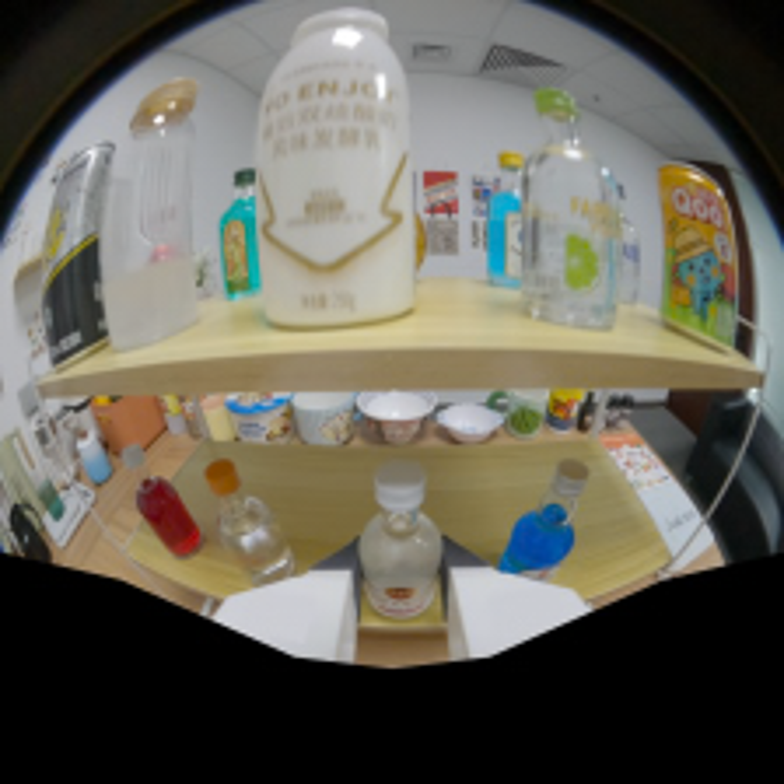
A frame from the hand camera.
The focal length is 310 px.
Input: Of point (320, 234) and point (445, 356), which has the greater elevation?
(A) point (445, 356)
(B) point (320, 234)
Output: B
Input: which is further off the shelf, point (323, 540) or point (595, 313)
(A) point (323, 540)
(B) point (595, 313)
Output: B
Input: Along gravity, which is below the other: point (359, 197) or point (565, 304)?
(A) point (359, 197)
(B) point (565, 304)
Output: B
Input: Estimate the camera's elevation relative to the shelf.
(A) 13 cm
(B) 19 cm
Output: B
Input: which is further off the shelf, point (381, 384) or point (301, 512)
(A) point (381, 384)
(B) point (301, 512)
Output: A
